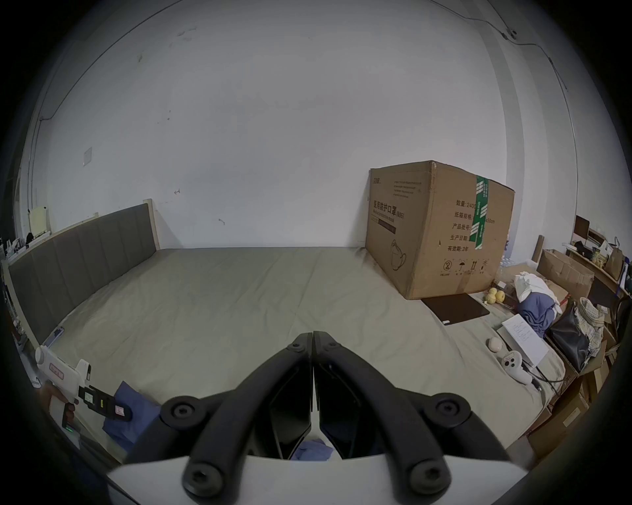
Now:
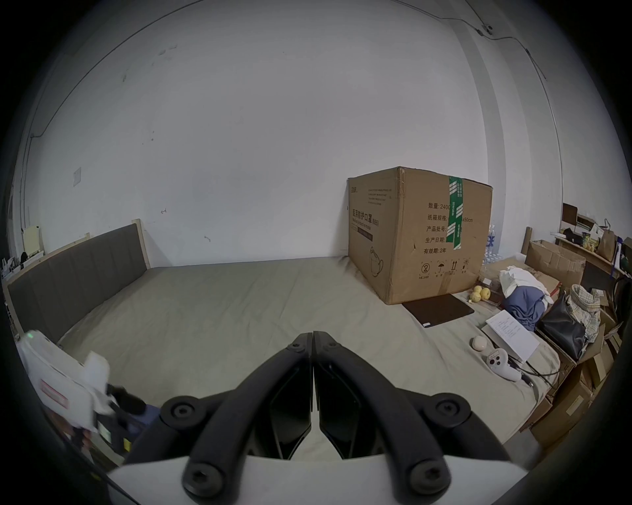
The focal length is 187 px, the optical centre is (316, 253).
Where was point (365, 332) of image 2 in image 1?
[388, 326]
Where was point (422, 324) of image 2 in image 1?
[441, 321]
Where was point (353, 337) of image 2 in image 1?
[375, 330]
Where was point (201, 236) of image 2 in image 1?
[215, 218]
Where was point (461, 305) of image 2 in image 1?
[477, 305]
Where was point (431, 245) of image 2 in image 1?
[454, 243]
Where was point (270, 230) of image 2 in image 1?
[288, 216]
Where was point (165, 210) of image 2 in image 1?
[179, 191]
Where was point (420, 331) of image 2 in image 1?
[440, 328]
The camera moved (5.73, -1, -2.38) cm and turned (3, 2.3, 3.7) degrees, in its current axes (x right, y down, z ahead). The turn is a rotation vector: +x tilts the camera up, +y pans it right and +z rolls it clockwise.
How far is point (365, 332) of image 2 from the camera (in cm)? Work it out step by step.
In image 1: (388, 326)
Lens distortion: too large to triangulate
Depth by eye ≈ 52.5 cm
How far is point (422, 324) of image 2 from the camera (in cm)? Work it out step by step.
In image 1: (441, 321)
Lens distortion: too large to triangulate
Depth by eye ≈ 53.0 cm
